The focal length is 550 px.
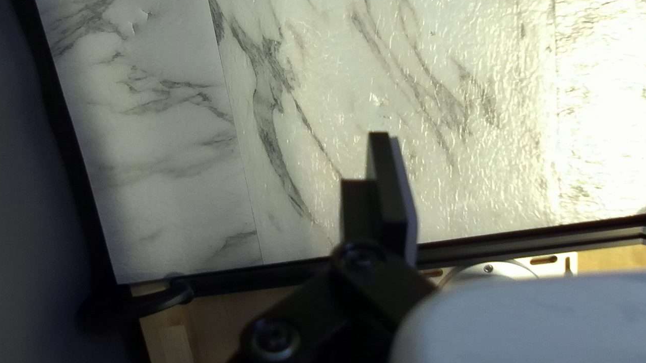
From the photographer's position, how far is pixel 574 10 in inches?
19.17

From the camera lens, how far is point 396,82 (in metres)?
0.511

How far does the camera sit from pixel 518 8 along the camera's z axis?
1.598 ft

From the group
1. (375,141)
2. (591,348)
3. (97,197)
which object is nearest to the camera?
(591,348)

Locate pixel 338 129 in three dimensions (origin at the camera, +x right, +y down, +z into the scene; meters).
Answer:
(0.015, -0.051, 0.527)

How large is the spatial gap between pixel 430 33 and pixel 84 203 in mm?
380

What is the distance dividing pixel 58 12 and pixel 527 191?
476 mm

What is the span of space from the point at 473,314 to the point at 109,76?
1.656ft

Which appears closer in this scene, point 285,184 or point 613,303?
point 613,303

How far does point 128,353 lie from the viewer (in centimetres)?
62.8

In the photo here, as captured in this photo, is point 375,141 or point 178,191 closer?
point 375,141

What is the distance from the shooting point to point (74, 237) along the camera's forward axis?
56.4 centimetres

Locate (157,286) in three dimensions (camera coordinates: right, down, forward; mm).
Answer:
(-176, 111, 586)

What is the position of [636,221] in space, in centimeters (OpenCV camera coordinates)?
(31.4, 3.9, 55.2)

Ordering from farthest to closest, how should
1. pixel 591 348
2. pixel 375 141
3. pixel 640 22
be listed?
pixel 640 22 > pixel 375 141 > pixel 591 348

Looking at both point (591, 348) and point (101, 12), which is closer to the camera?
point (591, 348)

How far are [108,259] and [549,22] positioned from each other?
1.614ft

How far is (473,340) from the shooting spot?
70mm

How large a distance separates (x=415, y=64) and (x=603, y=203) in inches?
9.33

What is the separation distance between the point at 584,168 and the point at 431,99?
0.167m

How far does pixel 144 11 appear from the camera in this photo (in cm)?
49.2

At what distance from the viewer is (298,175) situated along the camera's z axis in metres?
0.543

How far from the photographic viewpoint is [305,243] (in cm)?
56.8
